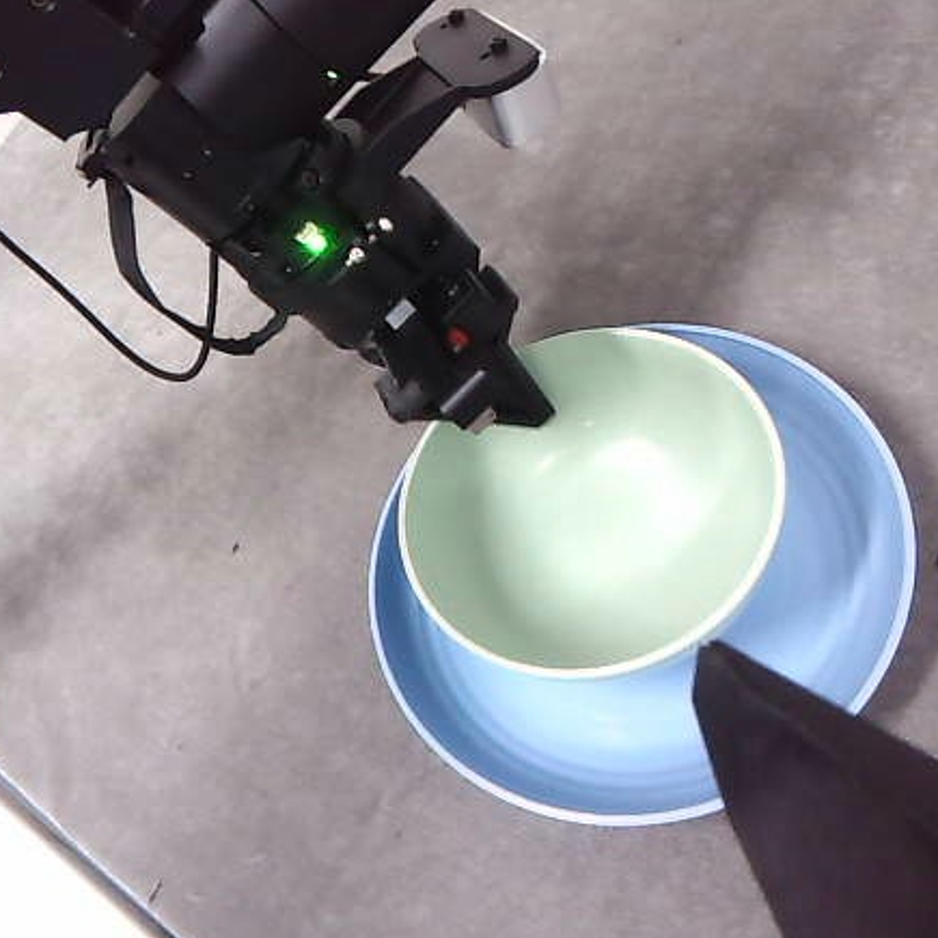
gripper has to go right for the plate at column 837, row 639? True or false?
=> True.
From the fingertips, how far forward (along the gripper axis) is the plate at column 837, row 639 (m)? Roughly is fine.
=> Around 0.18 m.
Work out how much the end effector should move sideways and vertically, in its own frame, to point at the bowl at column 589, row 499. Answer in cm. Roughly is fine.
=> 10 cm to the right / 9 cm down.
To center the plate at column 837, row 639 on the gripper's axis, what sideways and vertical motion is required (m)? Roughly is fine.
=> 0.17 m to the right / 0.11 m down.
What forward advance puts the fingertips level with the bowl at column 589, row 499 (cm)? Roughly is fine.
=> Around 26 cm.
